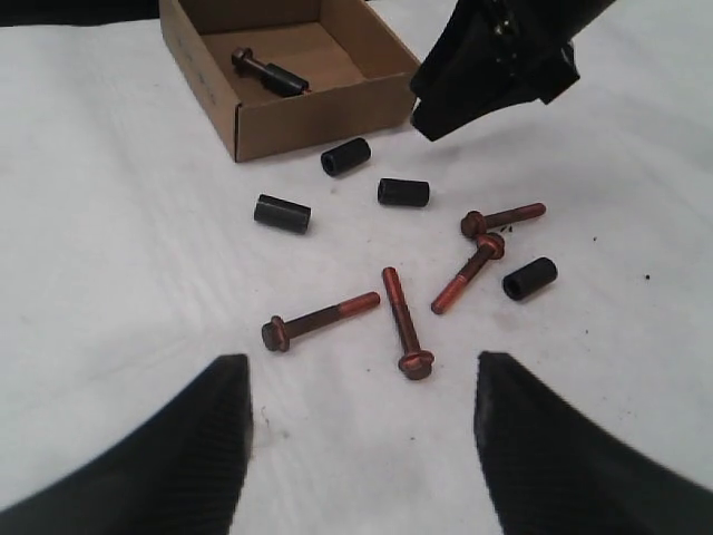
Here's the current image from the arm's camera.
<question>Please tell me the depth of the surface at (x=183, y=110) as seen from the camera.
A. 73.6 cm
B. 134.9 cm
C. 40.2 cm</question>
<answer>C</answer>
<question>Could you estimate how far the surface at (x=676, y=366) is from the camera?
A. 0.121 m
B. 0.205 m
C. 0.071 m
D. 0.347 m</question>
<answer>D</answer>
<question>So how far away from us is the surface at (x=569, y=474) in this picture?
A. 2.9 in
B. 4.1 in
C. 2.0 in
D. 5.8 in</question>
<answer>A</answer>
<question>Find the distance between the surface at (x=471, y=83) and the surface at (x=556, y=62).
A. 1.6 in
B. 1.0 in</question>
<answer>A</answer>
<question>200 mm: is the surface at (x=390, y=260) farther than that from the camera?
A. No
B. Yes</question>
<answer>B</answer>
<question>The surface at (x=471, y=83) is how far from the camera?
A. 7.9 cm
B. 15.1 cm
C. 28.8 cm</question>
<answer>C</answer>
